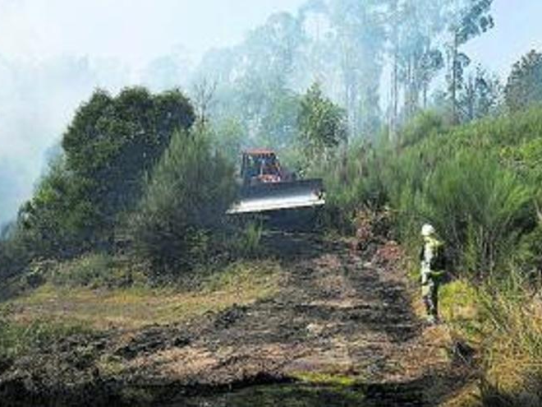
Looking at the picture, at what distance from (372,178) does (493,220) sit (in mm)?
9909

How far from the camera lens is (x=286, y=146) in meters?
69.2

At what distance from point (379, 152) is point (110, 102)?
9.89 m

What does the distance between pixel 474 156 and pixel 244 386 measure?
32.8ft

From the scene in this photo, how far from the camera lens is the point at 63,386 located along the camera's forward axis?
872 cm

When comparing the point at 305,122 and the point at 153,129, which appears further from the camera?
the point at 305,122

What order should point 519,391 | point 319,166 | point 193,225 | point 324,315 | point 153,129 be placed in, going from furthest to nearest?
point 319,166
point 153,129
point 193,225
point 324,315
point 519,391

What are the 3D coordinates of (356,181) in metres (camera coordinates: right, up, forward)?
(2.52, 0.65, 23.07)

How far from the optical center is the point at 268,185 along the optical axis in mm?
24159

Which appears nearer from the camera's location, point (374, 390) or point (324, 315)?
point (374, 390)

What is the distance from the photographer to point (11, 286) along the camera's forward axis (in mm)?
22413

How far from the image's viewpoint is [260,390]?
8.30 meters

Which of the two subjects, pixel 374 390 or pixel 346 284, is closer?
pixel 374 390

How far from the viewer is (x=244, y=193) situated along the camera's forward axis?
24.0m

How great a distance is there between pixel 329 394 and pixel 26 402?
117 inches

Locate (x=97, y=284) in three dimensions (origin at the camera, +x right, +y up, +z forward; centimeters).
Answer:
(-447, -207, 2044)

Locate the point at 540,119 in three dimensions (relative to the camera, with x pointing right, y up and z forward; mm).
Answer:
(9513, 2955, 27461)

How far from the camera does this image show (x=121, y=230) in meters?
23.5

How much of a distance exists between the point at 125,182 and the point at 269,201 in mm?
4529

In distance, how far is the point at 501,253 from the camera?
11450mm

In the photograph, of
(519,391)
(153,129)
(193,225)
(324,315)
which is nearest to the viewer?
(519,391)

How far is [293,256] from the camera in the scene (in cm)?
1982

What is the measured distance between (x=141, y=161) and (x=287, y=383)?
17.2 metres
